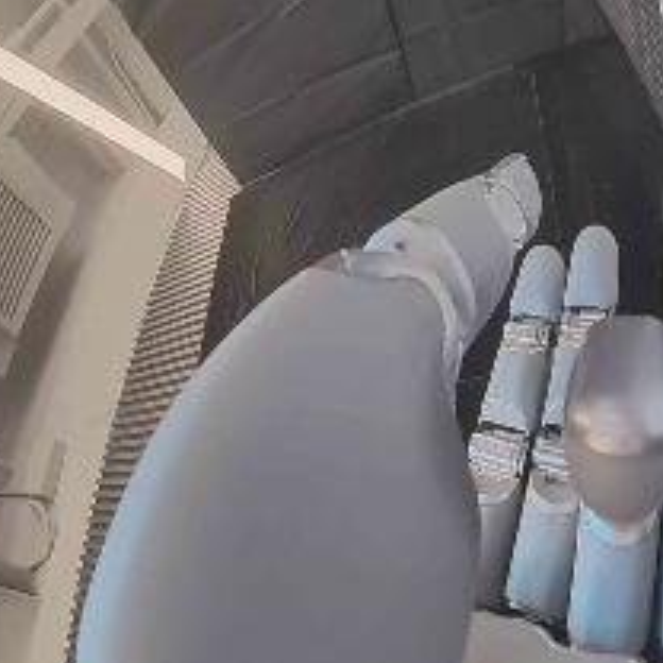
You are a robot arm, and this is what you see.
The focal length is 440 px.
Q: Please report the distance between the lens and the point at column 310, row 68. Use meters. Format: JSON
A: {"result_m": 1.24}
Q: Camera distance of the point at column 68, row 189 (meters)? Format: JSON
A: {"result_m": 2.08}
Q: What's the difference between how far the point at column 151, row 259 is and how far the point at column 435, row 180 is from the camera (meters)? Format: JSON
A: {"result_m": 0.66}
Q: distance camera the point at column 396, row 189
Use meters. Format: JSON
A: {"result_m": 1.10}
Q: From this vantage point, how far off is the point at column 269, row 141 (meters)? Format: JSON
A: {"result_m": 1.43}
